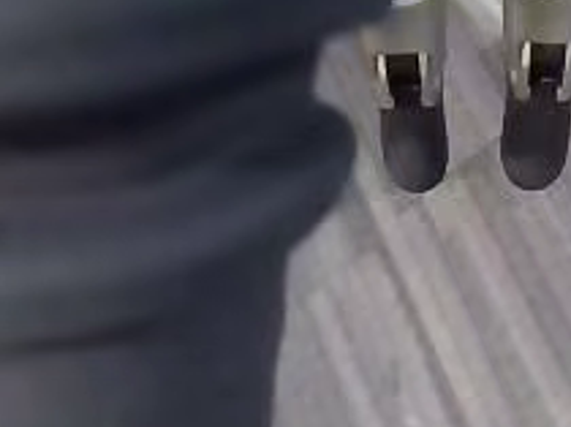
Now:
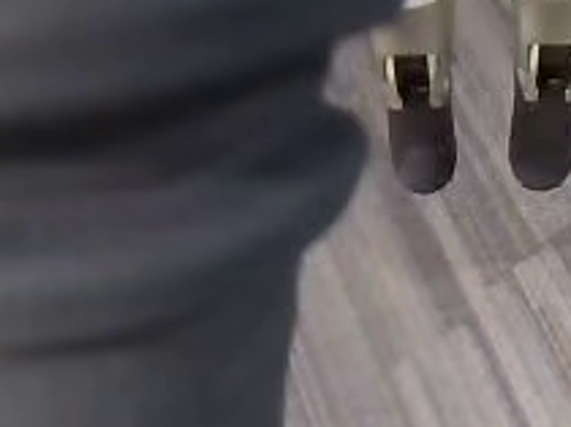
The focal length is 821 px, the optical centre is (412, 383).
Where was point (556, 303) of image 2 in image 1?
[461, 231]
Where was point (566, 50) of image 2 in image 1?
on the gripper
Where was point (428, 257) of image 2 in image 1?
hidden
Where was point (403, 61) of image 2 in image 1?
on the gripper
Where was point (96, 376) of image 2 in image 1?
on the gripper
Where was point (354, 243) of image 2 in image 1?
hidden
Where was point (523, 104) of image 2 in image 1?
on the gripper
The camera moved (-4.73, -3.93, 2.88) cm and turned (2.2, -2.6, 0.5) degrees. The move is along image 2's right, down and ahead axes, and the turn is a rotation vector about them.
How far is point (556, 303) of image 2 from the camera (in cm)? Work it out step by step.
In image 1: (461, 231)
Lens distortion: small
Without the rotation = (461, 231) rotated by (-2.2, 2.6, -0.5) degrees = (497, 262)
Shift in x = 497 − 556 = -59 px
Pixels from centre = 497 − 412 = 85 px
Depth = (focal length × move right − pixels from centre × move ahead) ÷ shift = (821 × (-4.73) − 85 × 2.88) ÷ (-59) = (-3883.33 − 244.8) ÷ (-59) = -4128.13 ÷ (-59) = 70.0 cm
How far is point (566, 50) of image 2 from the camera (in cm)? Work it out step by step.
In image 1: it moves with the camera, so can't triangulate
Depth ≈ 14.5 cm
